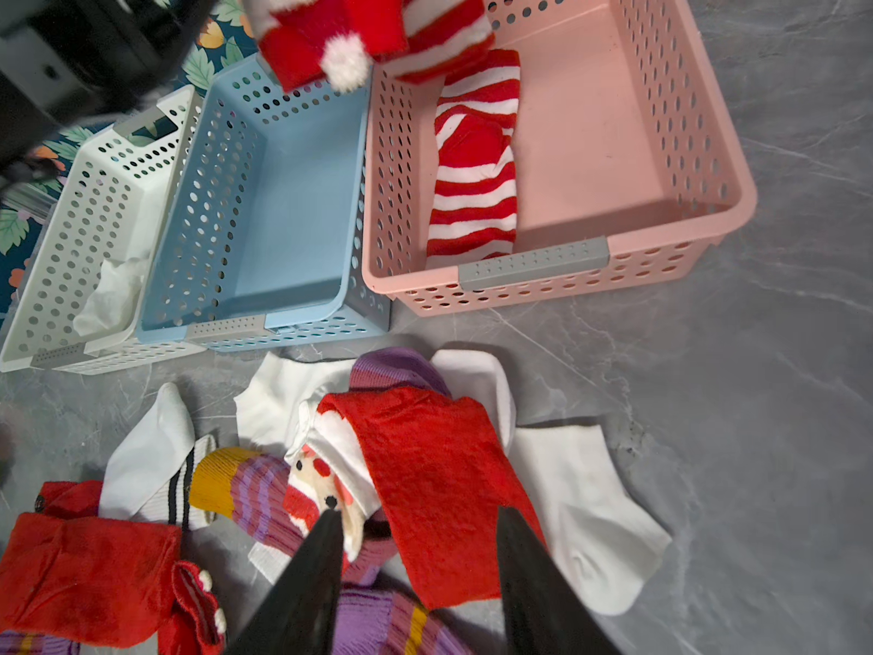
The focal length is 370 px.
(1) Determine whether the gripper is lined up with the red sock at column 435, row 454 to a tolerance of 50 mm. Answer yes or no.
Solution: no
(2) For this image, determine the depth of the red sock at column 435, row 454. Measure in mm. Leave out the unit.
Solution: 229
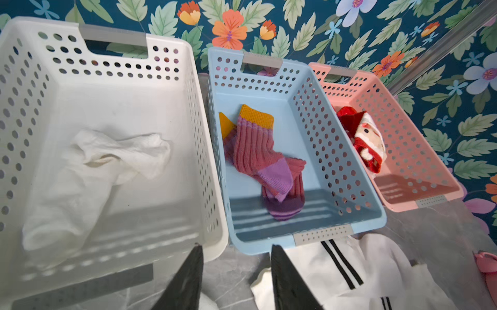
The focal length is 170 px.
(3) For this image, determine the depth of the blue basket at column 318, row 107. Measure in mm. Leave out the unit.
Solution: 326
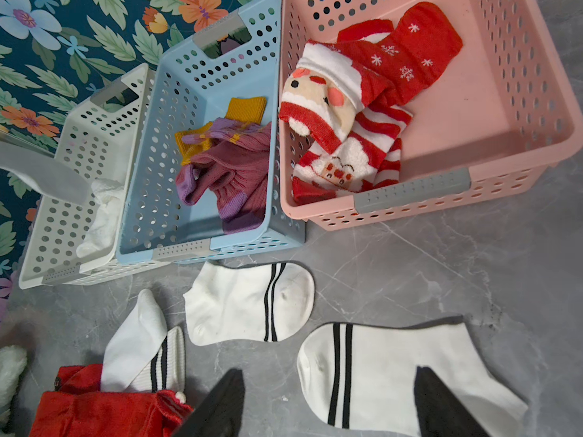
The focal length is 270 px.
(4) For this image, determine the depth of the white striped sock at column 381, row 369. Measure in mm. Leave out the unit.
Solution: 238
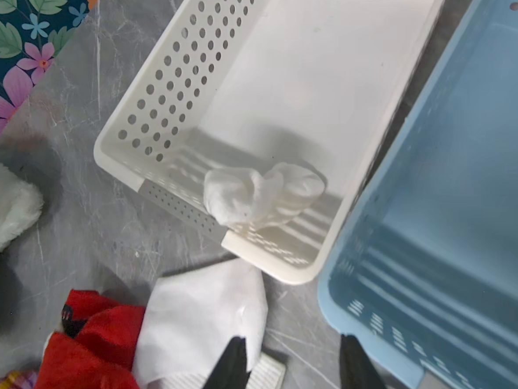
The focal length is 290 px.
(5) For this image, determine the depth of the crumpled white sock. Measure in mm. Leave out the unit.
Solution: 199
